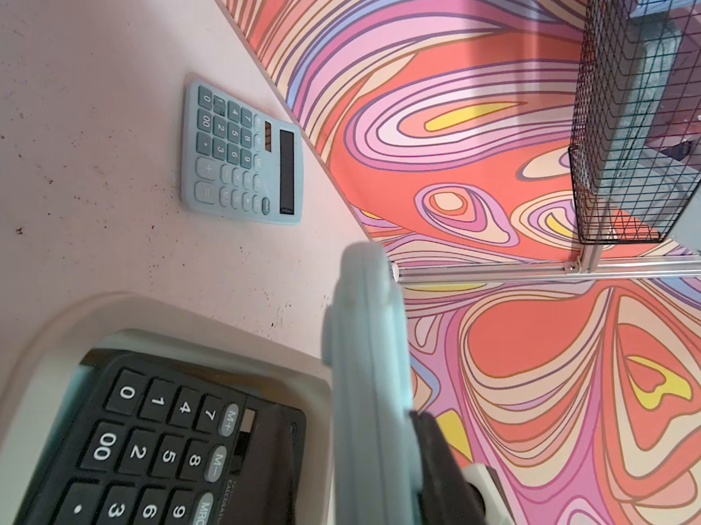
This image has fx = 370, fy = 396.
Input: How big is the sideways gap from the hand to the black calculator near (142, 465), and which way?
A: 113 millimetres to the right
B: 113 millimetres to the left
Output: B
Input: I'd like to know the vertical offset, gripper frame, from my fingers' line to the black calculator near (142, 465).
A: 90 millimetres down
B: 90 millimetres up
Output: A
Input: how far ahead of the gripper tips is the light blue calculator near (243, 173) along its axis
A: 311 millimetres
B: 194 millimetres
C: 499 millimetres
Output: A
Input: Does the end effector have to travel left to line up with the light blue calculator near (243, 173)?
A: No
B: Yes
Output: B
